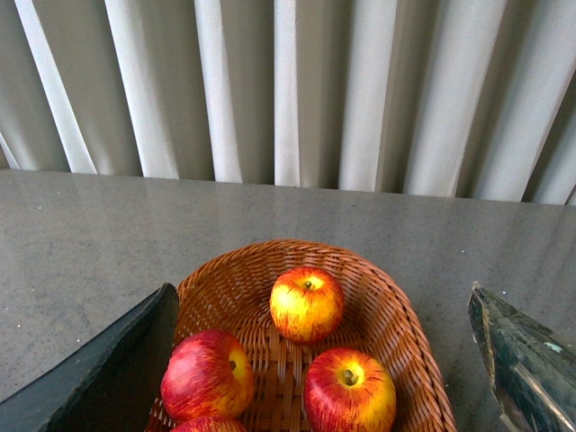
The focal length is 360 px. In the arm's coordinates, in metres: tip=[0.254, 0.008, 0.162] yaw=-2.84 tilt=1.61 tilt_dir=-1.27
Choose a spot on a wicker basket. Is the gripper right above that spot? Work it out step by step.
Wicker basket: at (225, 296)
Spot straight below the gripper: below the image
Error right in the image ≈ -0.071 m
Error up in the image ≈ 0.235 m
Image right, in the arm's axes = (cos(yaw), sin(yaw)) = (cos(-2.84), sin(-2.84)) = (-0.955, -0.297)
Image up, in the arm's axes = (-sin(yaw), cos(yaw)) = (0.297, -0.955)
Move = error right × image right + error up × image up = -0.071 × (-0.955, -0.297) + 0.235 × (0.297, -0.955) = (0.138, -0.203) m
New position = tip + move = (0.254, 0.008) + (0.138, -0.203) = (0.392, -0.195) m
Length of the move = √(0.138² + (-0.203)²) = 0.245 m
Lined up (within 0.02 m)? 0.245 ≥ 0.02, so no
